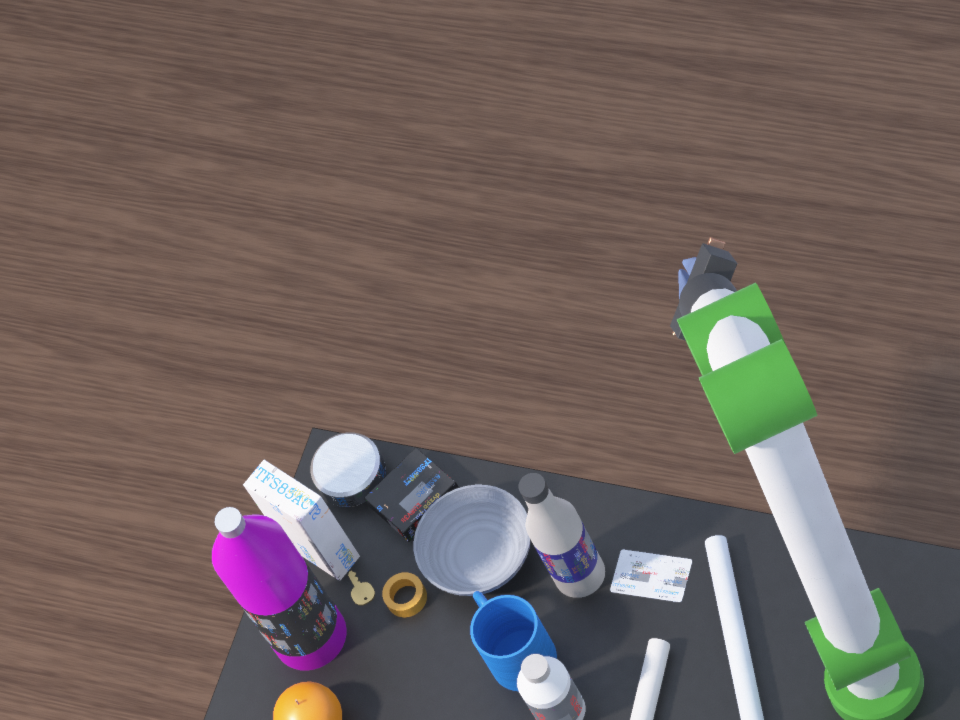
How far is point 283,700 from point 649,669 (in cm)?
41.7

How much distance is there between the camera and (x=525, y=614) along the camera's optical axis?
4212mm

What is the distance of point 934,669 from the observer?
411.0 centimetres

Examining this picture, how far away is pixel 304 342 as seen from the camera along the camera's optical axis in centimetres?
562.3

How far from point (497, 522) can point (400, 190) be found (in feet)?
4.791

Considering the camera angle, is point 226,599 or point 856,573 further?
point 226,599

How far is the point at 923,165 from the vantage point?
18.033 feet

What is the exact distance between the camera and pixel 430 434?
549.1cm

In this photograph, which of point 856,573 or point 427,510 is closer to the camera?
point 856,573

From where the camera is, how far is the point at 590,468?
17.704ft

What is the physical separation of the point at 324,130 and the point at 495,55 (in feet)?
0.952

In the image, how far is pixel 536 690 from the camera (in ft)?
13.471

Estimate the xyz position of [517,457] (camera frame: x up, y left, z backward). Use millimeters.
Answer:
(-142, -55, -5435)

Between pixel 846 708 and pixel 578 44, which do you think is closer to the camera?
pixel 846 708

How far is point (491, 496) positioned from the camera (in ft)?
14.174

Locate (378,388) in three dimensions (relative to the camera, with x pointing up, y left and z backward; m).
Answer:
(-0.042, 0.151, -5.551)

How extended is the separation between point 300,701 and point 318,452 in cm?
33.7
